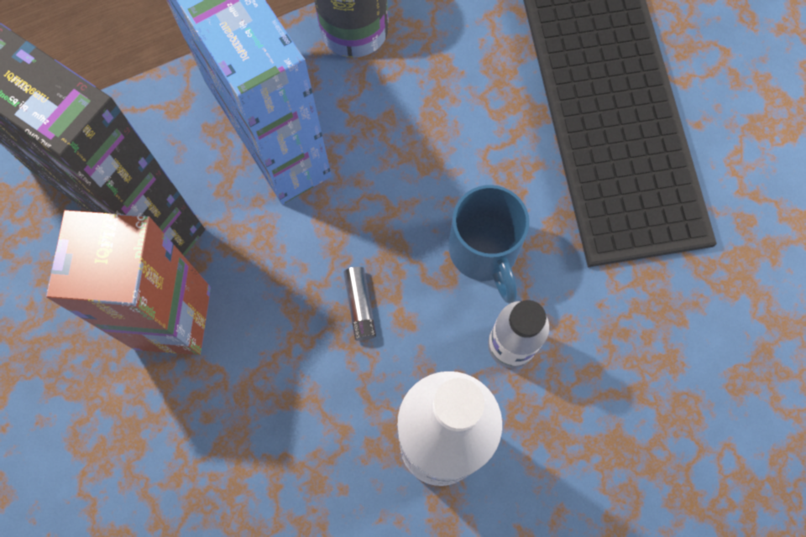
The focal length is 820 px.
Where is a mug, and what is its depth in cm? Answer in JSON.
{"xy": [490, 232], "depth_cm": 82.9}
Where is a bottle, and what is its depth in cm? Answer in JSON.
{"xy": [518, 333], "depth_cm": 69.1}
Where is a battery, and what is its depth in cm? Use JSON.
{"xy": [359, 304], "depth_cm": 79.1}
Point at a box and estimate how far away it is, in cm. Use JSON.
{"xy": [129, 282], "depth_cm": 60.7}
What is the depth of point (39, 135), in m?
0.561
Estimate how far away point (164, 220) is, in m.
0.744
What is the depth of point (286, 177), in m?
0.793
